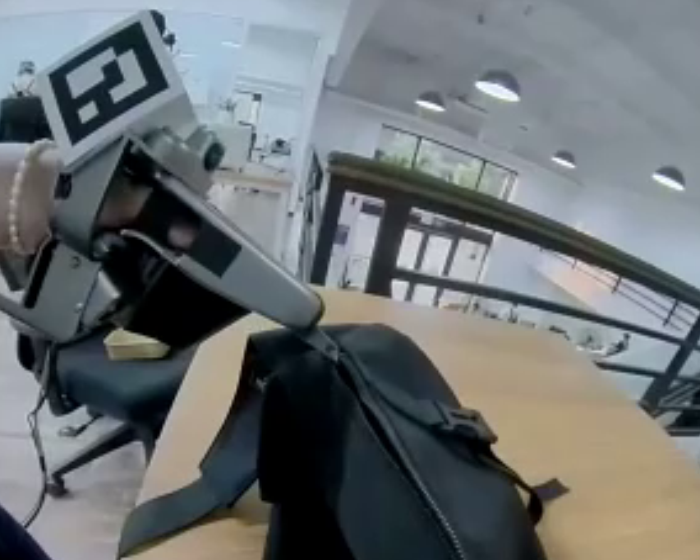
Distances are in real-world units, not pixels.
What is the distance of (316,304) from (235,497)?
18.4 centimetres

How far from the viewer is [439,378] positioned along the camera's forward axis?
253 millimetres

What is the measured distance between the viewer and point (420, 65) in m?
5.33

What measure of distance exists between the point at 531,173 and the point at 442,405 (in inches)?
281.64

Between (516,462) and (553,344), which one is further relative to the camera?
(553,344)

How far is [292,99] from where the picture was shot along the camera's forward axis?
17.643 ft

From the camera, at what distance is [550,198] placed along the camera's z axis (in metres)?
6.12

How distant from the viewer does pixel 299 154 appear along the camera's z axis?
5.22 metres

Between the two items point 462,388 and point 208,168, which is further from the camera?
point 462,388

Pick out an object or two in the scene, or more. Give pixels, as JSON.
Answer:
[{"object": "fine-toothed black zipper", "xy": [442, 521]}]

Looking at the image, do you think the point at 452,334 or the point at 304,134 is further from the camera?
the point at 304,134

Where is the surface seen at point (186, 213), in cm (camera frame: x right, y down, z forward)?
(-8.0, -3.4, 19.2)

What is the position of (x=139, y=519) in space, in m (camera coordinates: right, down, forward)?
(-0.178, 0.169, 0.249)

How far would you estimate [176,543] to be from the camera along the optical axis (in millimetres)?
239

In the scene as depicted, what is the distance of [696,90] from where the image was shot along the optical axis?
10.958ft

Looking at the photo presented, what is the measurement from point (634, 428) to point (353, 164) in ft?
2.55

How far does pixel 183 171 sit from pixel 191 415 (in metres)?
0.27

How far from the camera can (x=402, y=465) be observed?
16.5cm
